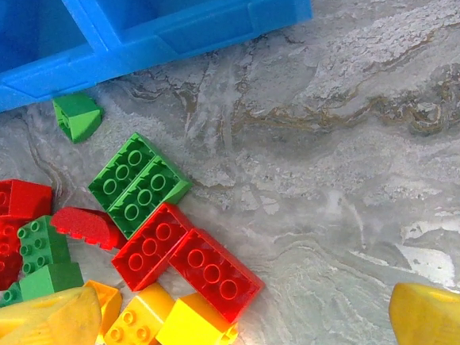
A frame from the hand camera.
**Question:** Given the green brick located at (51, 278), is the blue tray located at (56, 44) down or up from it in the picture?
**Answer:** up

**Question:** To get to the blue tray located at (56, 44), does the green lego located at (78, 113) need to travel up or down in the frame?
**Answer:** up

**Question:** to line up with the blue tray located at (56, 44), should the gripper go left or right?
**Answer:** left

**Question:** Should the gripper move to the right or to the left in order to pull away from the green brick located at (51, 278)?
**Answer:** right

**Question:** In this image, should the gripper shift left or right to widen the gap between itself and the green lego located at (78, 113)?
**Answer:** right

